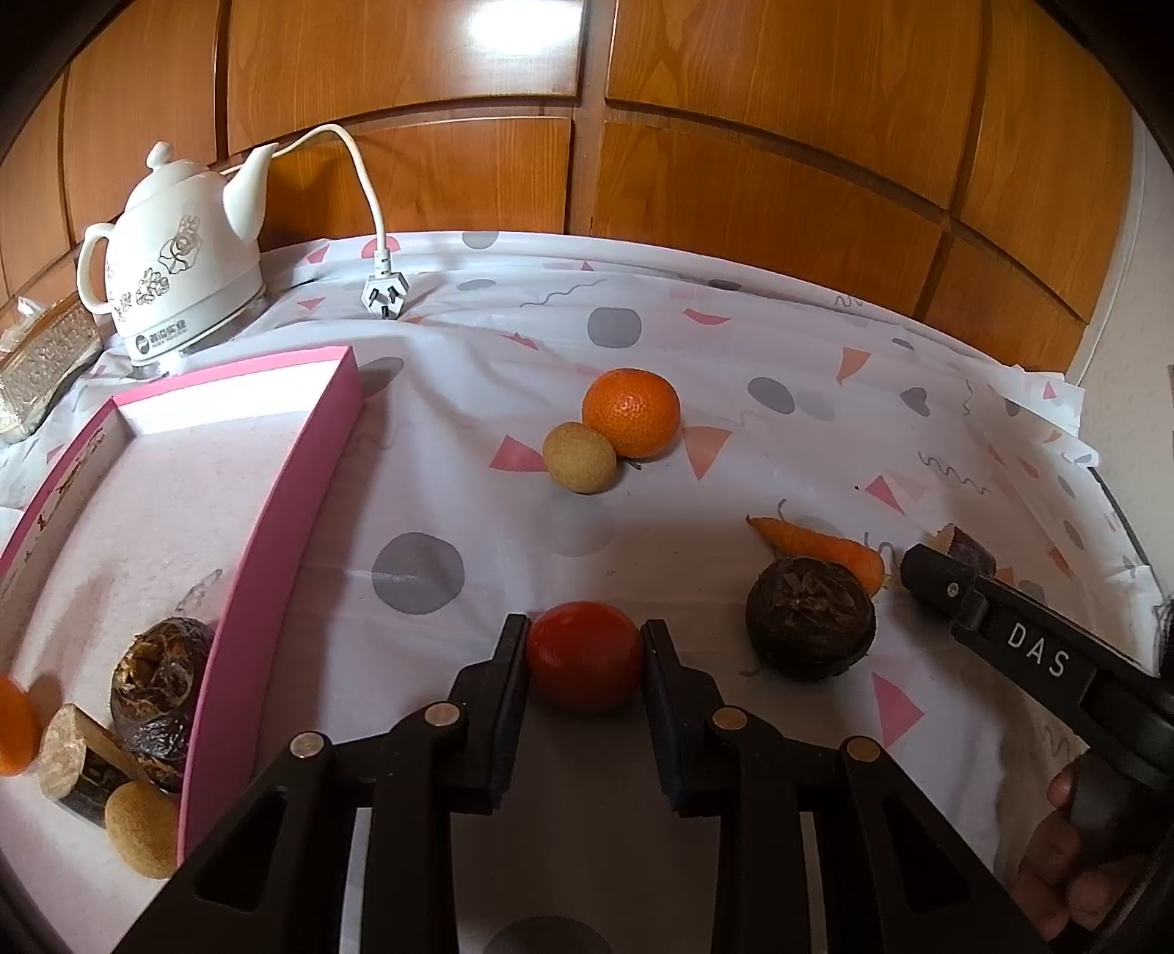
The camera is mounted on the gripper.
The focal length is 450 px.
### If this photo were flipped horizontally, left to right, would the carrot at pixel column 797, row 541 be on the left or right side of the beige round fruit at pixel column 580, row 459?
left

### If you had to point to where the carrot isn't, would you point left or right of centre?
left

